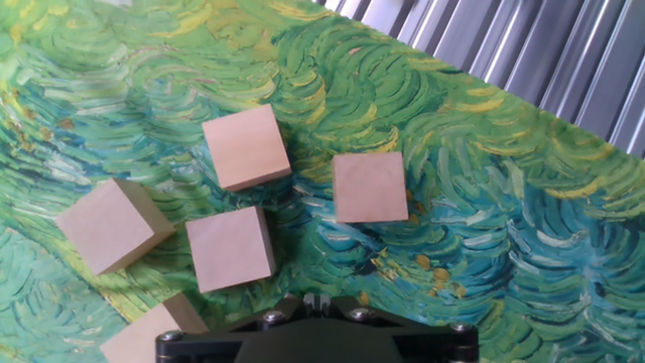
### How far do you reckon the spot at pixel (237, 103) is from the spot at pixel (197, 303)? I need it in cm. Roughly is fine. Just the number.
19

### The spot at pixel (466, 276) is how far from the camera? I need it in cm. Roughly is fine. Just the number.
44

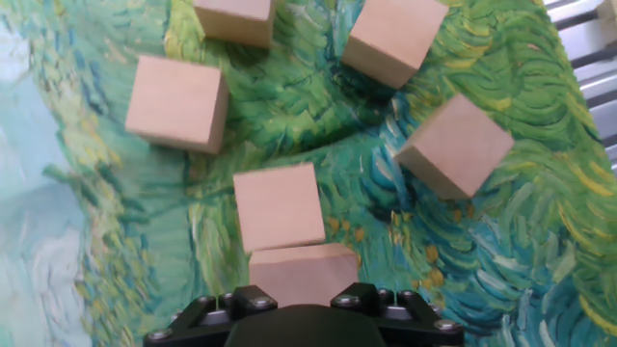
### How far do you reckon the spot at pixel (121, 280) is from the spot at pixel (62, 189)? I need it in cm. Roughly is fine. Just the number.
9

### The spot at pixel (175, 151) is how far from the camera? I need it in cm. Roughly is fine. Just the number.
37

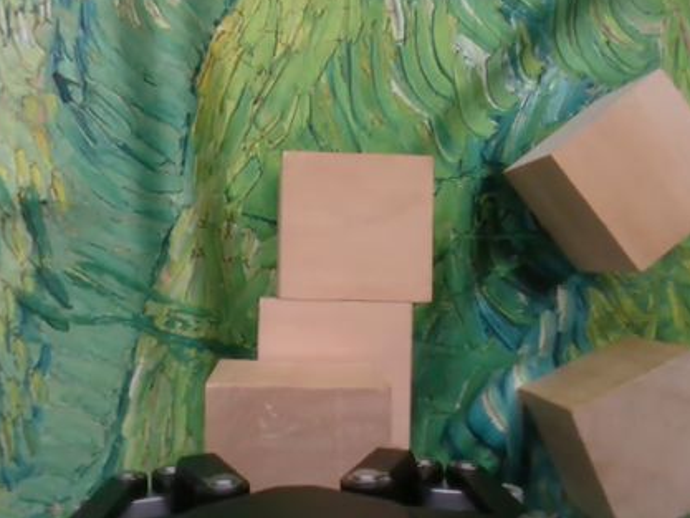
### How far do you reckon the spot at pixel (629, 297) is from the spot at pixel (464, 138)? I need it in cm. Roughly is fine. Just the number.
11

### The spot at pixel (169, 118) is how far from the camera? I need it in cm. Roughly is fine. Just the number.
34

